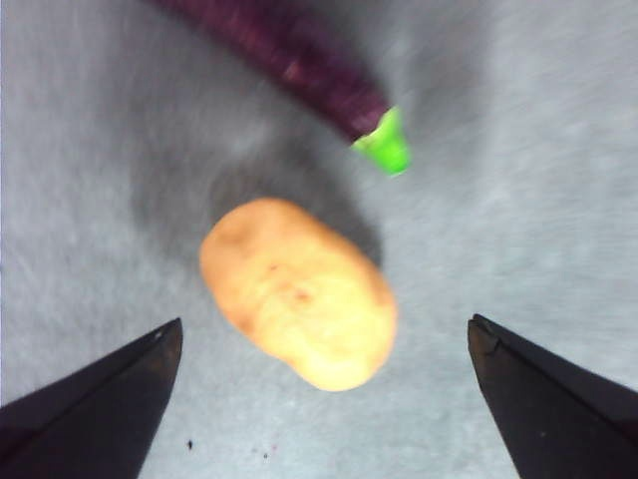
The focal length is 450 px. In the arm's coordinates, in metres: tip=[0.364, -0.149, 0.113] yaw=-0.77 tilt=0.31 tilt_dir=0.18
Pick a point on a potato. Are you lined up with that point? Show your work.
Potato: at (289, 281)
Going straight down, the gripper lands at: (304, 295)
Gap right in the image ~ -0.006 m
Gap up in the image ~ 0.005 m
Image right, in the arm's axes = (cos(yaw), sin(yaw)) = (cos(-0.77), sin(-0.77)) = (0.718, -0.696)
Image up, in the arm's axes = (-sin(yaw), cos(yaw)) = (0.696, 0.718)
Move = gap right * image right + gap up * image up = -0.006 * (0.718, -0.696) + 0.005 * (0.696, 0.718) = (-0.001, 0.008) m
Target = tip + move = (0.364, -0.149) + (-0.001, 0.008) = (0.363, -0.141) m
Distance to move = sqrt((-0.001)**2 + 0.008**2) = 0.008 m
Lined up (within 0.02 m)? 0.008 < 0.02, so yes
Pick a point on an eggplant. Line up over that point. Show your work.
Eggplant: at (282, 39)
Going straight down, the gripper lands at: (304, 295)
Gap right in the image ~ -0.005 m
Gap up in the image ~ 0.103 m
Image right, in the arm's axes = (cos(yaw), sin(yaw)) = (cos(-0.77), sin(-0.77)) = (0.718, -0.696)
Image up, in the arm's axes = (-sin(yaw), cos(yaw)) = (0.696, 0.718)
Move = gap right * image right + gap up * image up = -0.005 * (0.718, -0.696) + 0.103 * (0.696, 0.718) = (0.068, 0.077) m
Target = tip + move = (0.364, -0.149) + (0.068, 0.077) = (0.432, -0.072) m
Distance to move = sqrt(0.068**2 + 0.077**2) = 0.103 m
Already lined up (within 0.02 m)? 0.103 >= 0.02, so no
